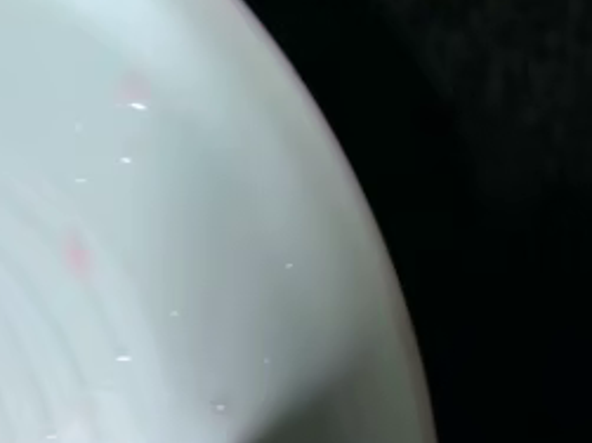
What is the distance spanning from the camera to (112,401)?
10.5 centimetres

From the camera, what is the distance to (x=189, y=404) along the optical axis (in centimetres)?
10.2

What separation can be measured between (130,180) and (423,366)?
46 mm

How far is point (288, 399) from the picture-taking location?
0.324 feet

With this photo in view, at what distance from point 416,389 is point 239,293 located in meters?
0.026

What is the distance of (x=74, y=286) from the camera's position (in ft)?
0.350

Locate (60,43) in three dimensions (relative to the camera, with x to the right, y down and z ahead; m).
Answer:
(-0.032, -0.024, 0.108)

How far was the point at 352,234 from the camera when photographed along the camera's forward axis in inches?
3.87

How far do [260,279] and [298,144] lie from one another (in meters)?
0.018

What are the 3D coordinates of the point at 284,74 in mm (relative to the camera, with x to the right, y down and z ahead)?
(-2, -19, 101)

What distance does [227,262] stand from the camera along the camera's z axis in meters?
0.102

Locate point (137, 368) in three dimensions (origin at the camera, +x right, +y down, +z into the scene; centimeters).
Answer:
(-2.2, 2.0, 10.4)

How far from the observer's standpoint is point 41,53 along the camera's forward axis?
108 millimetres

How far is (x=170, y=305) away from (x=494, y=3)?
0.056 m

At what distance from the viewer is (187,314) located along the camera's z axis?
10.3cm

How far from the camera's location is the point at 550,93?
0.094 meters

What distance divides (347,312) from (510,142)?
29mm
